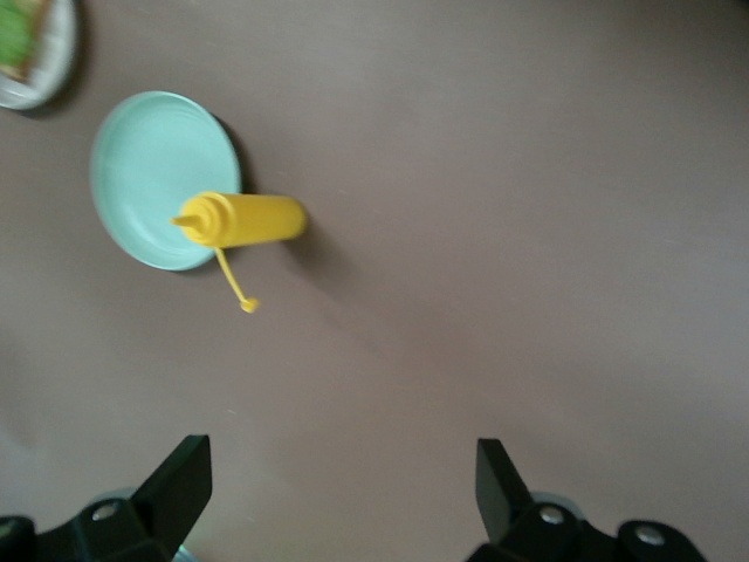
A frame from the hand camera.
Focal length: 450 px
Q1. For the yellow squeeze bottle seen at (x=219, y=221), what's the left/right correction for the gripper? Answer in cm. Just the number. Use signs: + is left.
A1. +11.4

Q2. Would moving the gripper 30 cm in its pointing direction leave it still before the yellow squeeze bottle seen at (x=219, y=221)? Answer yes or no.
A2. no

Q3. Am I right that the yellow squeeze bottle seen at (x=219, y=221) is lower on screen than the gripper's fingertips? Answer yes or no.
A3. no

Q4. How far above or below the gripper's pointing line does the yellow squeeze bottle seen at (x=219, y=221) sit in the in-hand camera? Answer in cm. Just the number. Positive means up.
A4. +8.5

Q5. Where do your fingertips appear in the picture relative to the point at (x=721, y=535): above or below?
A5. above

